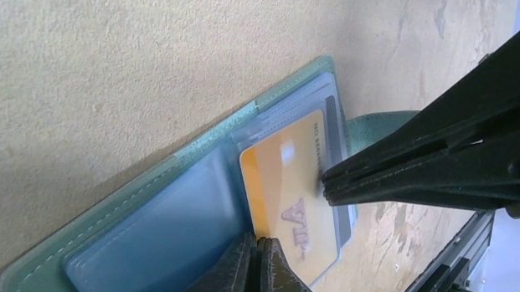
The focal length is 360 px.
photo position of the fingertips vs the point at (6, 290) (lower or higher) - higher
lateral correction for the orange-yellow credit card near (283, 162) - right
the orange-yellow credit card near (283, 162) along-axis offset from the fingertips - 3.0 cm
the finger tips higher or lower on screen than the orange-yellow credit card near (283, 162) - lower
